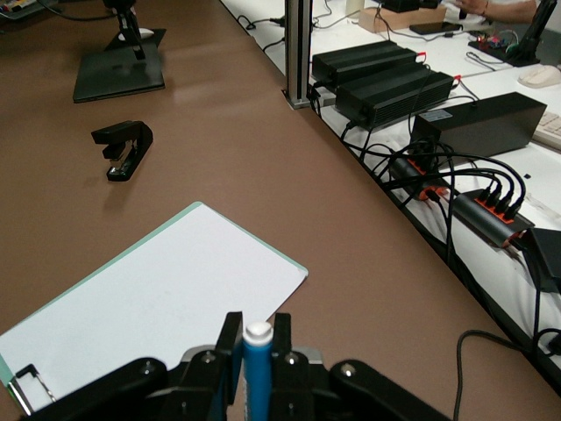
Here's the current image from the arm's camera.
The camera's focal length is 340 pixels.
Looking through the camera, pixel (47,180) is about 58.5 cm away.
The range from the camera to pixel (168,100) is 79.1 cm.
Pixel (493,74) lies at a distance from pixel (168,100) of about 81.8 cm.
